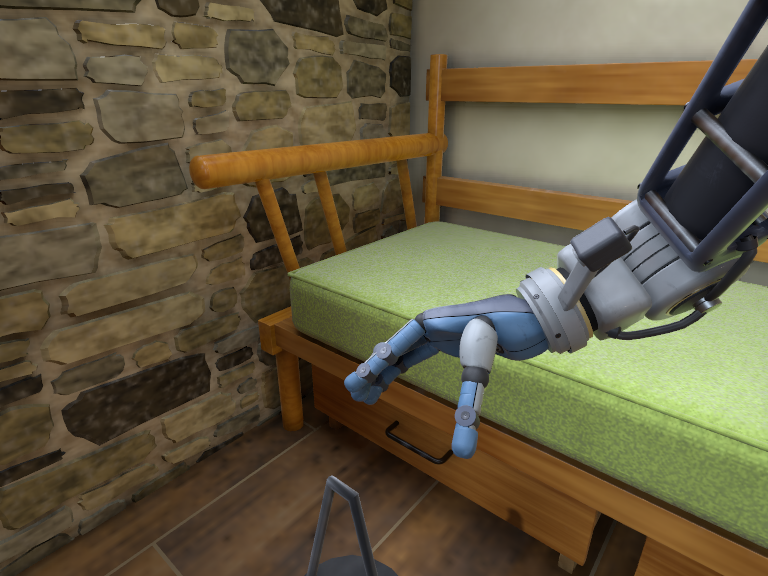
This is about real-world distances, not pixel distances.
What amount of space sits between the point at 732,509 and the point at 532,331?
34.7 cm

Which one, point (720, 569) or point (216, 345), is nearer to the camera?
point (720, 569)

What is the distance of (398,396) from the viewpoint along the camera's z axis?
0.76m

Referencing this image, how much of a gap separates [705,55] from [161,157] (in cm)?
94.4

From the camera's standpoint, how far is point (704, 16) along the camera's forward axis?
79.0 centimetres

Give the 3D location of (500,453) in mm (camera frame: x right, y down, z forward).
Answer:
(164, 233, 653)

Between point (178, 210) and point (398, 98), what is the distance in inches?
25.41

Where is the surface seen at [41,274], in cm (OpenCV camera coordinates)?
(-49.7, -2.0, 67.2)

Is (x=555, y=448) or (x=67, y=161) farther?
(x=67, y=161)

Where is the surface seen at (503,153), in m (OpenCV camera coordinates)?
(0.282, -0.317, 1.092)

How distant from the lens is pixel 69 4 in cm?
61.6

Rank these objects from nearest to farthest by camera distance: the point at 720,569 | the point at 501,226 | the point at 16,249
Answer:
1. the point at 720,569
2. the point at 16,249
3. the point at 501,226

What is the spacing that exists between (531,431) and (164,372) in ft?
2.15

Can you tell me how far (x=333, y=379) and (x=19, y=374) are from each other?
1.711ft

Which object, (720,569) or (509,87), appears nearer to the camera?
(720,569)

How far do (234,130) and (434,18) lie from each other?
0.58 m

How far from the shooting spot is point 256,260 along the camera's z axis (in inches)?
37.66

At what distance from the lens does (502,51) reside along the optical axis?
1.02 metres

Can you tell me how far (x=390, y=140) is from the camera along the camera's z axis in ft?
3.37

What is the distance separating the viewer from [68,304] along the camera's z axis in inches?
27.82

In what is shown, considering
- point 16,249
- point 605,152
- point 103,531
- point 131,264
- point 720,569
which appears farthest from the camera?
point 605,152

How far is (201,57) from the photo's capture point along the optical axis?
0.77 metres

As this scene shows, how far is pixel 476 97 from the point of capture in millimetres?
1044
